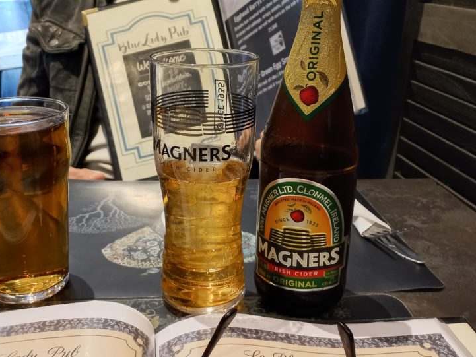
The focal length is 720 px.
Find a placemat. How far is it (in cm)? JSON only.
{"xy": [166, 313], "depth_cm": 53.8}
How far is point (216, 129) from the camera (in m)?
0.506
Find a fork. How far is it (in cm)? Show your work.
Position in the image: (395, 247)
Endpoints: (376, 236), (423, 264)
Span in pixels = √((423 − 376)² + (264 − 236)²) = 55 px
Actual span ≈ 4.9 cm
Distance = focal length × actual span / span in pixels = 720 × 4.9 / 55 = 64.1 cm
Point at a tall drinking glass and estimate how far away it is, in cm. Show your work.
Position in the image: (202, 170)
Endpoints: (200, 313), (204, 49)
Span in pixels = √((204 − 200)² + (313 − 49)²) = 264 px
Actual span ≈ 19.0 cm
Distance = focal length × actual span / span in pixels = 720 × 19.0 / 264 = 51.8 cm
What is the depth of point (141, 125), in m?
0.897
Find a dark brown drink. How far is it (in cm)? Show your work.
Position in the image: (16, 197)
Endpoints: (7, 107), (30, 295)
Span in pixels = √((30 − 7)² + (295 − 107)²) = 189 px
Actual span ≈ 14.2 cm
Distance = focal length × actual span / span in pixels = 720 × 14.2 / 189 = 54.1 cm
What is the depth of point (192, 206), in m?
0.520
